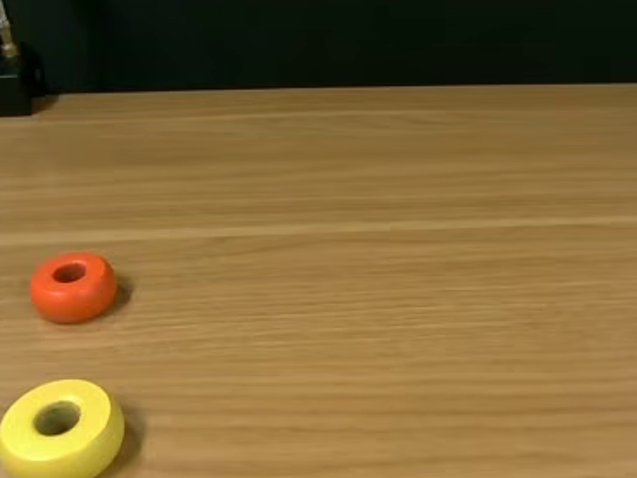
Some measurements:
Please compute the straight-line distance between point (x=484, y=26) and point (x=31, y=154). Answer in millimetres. About 425 millimetres
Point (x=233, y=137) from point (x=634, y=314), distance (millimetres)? About 314 millimetres
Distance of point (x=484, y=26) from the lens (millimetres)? About 653 millimetres
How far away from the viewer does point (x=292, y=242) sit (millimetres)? About 404 millimetres
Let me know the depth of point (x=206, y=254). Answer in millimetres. About 396 millimetres
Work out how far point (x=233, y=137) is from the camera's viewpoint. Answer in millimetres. About 524 millimetres
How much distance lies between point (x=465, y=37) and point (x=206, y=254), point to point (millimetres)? About 392 millimetres
